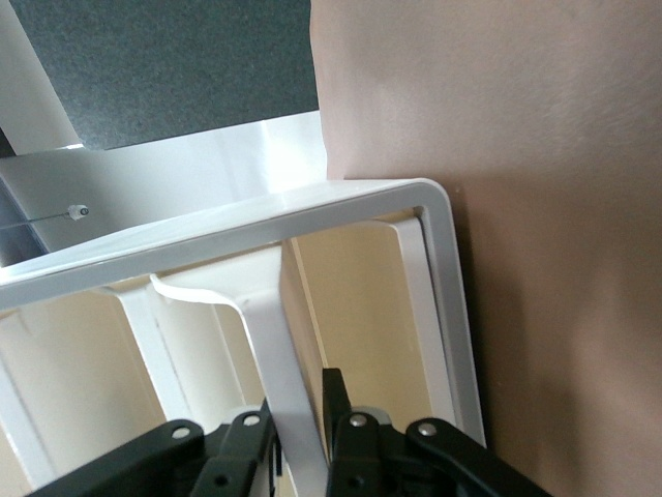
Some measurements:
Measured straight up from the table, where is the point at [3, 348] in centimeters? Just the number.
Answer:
22.2
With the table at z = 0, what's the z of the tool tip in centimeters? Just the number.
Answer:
9.2
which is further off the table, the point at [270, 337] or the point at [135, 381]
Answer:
point at [135, 381]
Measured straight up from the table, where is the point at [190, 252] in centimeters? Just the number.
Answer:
13.1
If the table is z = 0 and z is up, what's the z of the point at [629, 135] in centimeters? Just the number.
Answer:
0.0
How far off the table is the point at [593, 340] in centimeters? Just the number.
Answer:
0.0
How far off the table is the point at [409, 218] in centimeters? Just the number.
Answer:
2.7
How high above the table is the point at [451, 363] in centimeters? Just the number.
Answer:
1.8
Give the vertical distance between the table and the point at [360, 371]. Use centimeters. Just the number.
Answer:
5.8
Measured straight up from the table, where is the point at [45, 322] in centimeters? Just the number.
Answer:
21.9
